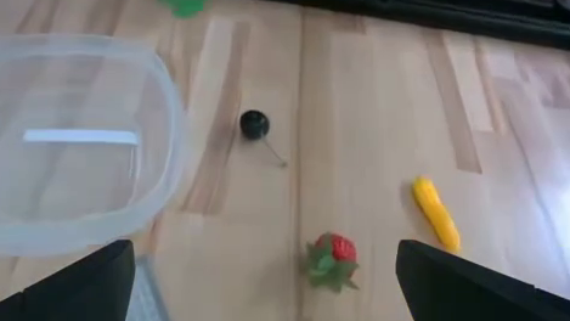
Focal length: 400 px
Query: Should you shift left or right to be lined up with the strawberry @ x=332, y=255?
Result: right
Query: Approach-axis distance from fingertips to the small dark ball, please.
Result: about 225 mm
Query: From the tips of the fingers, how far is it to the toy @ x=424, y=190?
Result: about 246 mm
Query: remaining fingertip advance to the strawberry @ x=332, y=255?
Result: about 128 mm
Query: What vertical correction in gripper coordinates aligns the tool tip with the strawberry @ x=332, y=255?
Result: down 73 mm
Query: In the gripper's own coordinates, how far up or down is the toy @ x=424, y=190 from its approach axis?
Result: down 55 mm
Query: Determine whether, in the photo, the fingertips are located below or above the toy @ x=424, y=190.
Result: below
